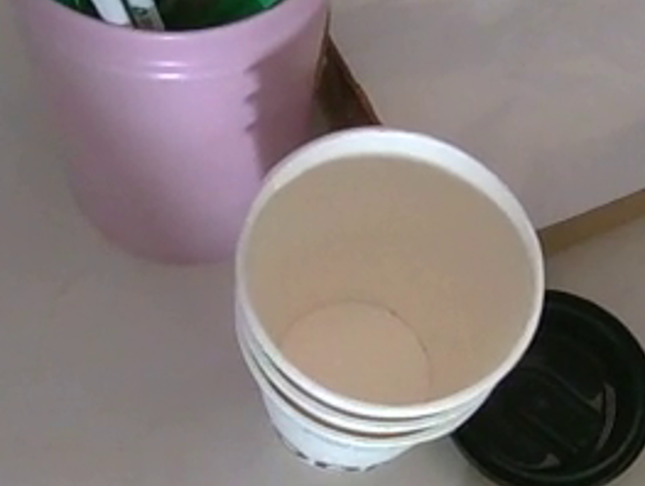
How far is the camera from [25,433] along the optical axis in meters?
0.39

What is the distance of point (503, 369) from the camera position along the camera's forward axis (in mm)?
263

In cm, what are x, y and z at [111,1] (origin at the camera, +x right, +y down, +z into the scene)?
(-5.7, -6.5, 27.4)

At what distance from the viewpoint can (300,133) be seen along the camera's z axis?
38.3 cm

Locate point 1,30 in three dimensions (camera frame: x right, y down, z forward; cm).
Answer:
(-14.7, -9.6, 46.2)

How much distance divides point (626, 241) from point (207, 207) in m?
0.20

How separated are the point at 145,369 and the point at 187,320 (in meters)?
0.03

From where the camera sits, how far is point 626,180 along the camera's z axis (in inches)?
16.70

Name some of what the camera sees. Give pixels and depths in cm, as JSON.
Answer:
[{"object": "loose black lid", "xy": [557, 396], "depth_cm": 40.4}]

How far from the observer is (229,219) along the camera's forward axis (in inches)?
15.51

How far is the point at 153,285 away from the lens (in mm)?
418

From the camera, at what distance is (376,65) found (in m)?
0.44

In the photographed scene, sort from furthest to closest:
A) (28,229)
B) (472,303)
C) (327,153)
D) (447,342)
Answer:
(28,229) > (447,342) > (472,303) > (327,153)

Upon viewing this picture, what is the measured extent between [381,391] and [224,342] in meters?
0.08

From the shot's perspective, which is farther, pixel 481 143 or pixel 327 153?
pixel 481 143

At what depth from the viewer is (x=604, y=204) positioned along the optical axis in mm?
395

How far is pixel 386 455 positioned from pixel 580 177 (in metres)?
0.16
